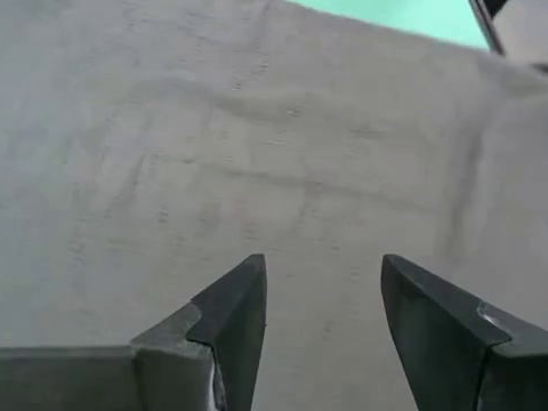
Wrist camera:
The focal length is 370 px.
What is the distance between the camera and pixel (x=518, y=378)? 5.0 cm
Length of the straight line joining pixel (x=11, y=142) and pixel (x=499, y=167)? 43.2 cm
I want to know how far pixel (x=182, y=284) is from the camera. 27.2 cm
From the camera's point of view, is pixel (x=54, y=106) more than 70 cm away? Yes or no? no
